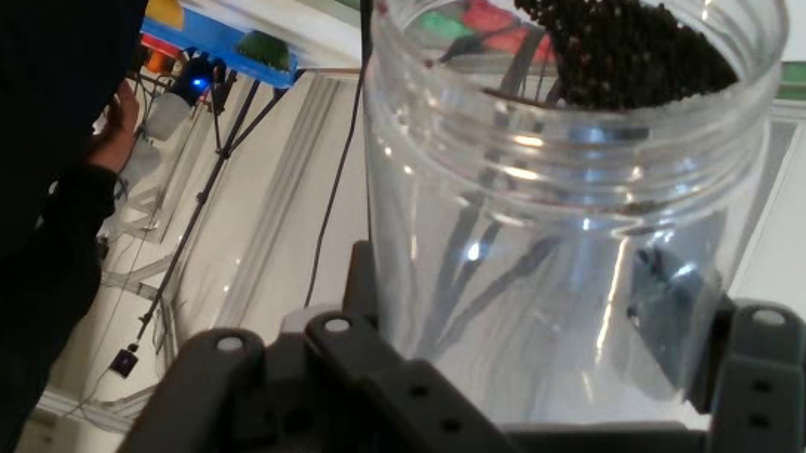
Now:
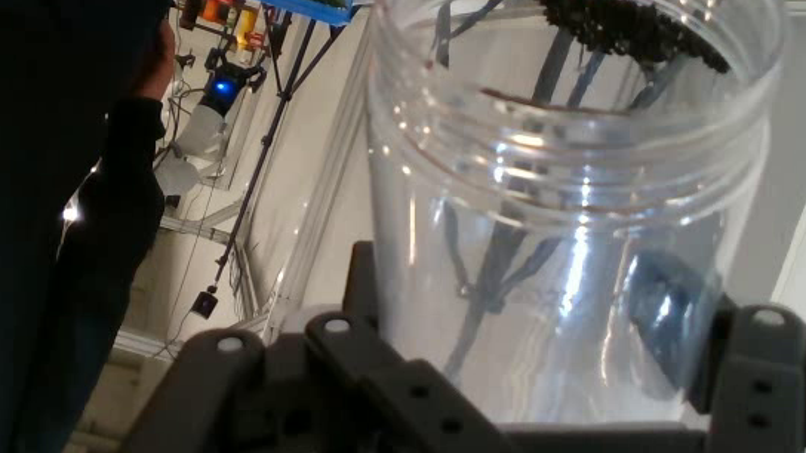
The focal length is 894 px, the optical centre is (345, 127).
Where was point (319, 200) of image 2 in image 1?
[250, 261]
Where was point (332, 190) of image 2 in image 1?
[265, 252]
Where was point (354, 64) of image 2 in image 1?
[297, 126]
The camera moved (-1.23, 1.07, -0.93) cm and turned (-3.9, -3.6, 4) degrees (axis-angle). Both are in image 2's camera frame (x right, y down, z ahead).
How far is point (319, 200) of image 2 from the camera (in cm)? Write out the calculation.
Match in image 1: (250, 261)
Lens distortion: small
Corrected for the turn = (250, 261) rotated by (3.9, 3.6, -4) degrees = (314, 203)
Shift in x = 314 - 319 = -5 px, too small to triangulate
Depth ≈ 323.3 cm
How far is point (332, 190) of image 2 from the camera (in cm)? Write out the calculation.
Match in image 1: (265, 252)
Lens distortion: small
Corrected for the turn = (265, 252) rotated by (3.9, 3.6, -4) degrees = (328, 193)
Shift in x = 328 - 332 = -4 px, too small to triangulate
Depth ≈ 323.6 cm
